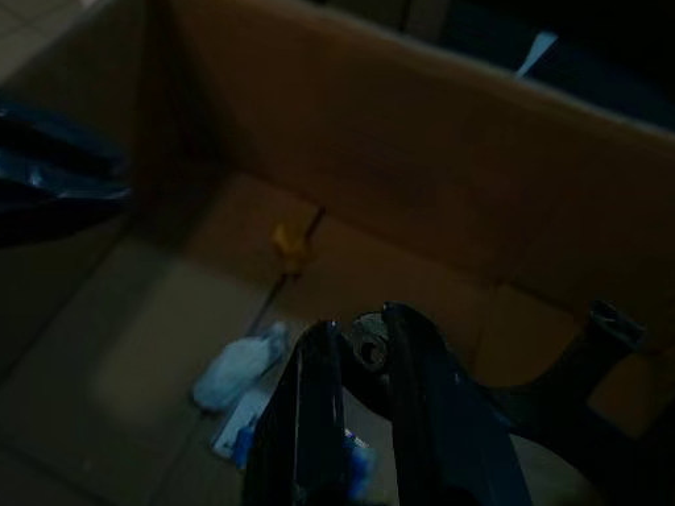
1. For pixel column 123, row 432 and the tiny yellow scrap seen at column 290, row 240, which is farther from the camera?
the tiny yellow scrap seen at column 290, row 240
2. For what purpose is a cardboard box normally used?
Storing or transporting goods
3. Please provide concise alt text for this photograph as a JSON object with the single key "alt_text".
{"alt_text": "A dim view past dark gripper parts into an open cardboard box holding a few small items, including a yellow one and a pale one."}
4. Pixel column 454, row 475 further away than pixel column 114, row 340?
no
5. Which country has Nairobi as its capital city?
Kenya
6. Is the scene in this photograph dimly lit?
Yes, it is dimly lit.
